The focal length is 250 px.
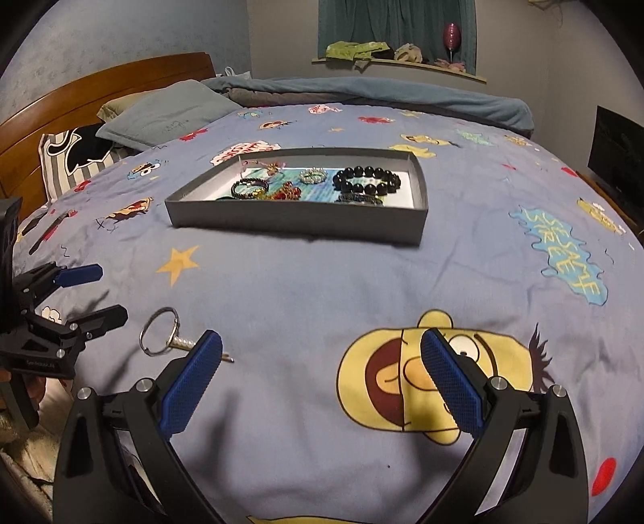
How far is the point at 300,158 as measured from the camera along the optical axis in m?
0.373

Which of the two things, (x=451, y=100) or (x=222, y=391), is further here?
(x=451, y=100)

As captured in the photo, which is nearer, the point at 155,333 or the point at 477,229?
the point at 155,333

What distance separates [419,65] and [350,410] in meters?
2.509

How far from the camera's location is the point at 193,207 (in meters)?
0.246

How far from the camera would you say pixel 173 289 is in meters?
0.201

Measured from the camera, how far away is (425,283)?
0.168 m

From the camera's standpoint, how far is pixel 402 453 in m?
0.098

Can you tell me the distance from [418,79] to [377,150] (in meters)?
2.146

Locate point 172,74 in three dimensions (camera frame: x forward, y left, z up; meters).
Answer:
(1.039, 0.954, 1.236)

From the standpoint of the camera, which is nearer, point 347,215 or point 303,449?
point 303,449

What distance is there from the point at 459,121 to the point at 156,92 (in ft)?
4.661

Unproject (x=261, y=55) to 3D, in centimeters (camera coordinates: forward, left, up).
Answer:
(178.8, 57.4, 210.1)

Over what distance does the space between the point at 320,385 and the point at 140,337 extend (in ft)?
0.534

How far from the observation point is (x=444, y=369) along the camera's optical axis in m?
0.082

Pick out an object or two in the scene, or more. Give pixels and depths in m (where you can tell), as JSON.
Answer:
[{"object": "teal curtain", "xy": [395, 24]}, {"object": "bed", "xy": [281, 302], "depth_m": 0.177}, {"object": "cluttered shelf", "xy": [402, 63], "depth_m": 1.590}]

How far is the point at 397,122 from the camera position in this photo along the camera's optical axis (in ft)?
2.296

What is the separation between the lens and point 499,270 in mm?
176
